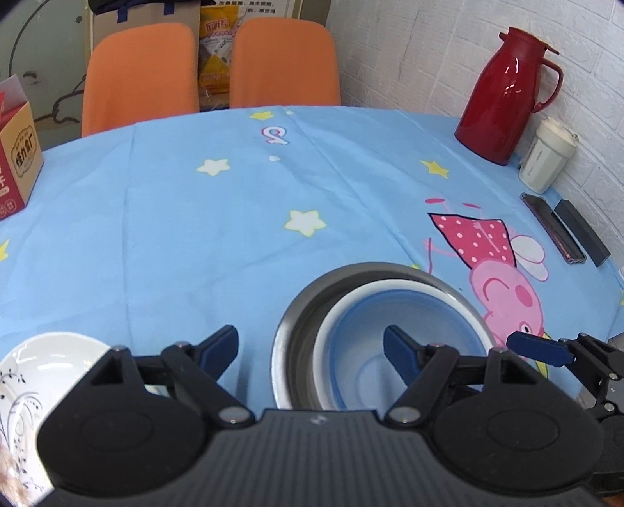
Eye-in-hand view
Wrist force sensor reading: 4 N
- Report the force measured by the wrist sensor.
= 4 N
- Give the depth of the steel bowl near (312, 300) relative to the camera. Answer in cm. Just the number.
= 15.6
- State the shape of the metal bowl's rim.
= The metal bowl's rim is round.
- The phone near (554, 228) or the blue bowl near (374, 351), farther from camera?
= phone
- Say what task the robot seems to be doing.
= It seems to be handling or stacking bowls on the table.
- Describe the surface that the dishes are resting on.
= They are on a table covered with a light blue cloth printed with stars and a cartoon pig.
